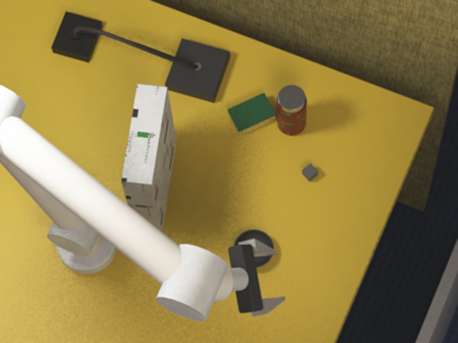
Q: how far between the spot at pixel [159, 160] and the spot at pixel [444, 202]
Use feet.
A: 4.4 ft
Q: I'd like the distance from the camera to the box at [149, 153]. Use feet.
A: 10.0 ft
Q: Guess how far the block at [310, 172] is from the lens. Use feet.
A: 10.8 ft
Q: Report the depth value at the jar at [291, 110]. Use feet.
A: 10.6 ft
